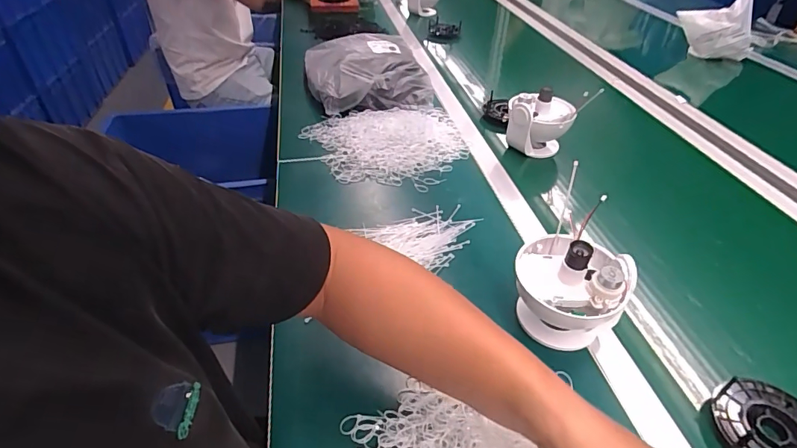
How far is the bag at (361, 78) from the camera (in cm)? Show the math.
Edge pixels: (307, 86), (427, 74)
Actual span: about 27.8 cm
Span in the image = sqrt((427 - 307)^2 + (86 - 74)^2) = 121 px
Focal length: about 450 px
Distance = focal length * actual span / span in the image = 450 * 27.8 / 121 = 103.4 cm
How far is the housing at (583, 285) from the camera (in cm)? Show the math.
Edge pixels: (516, 283), (637, 283)
Actual span: about 13.6 cm
Span in the image = 637 - 516 = 121 px
Distance = focal length * actual span / span in the image = 450 * 13.6 / 121 = 50.6 cm
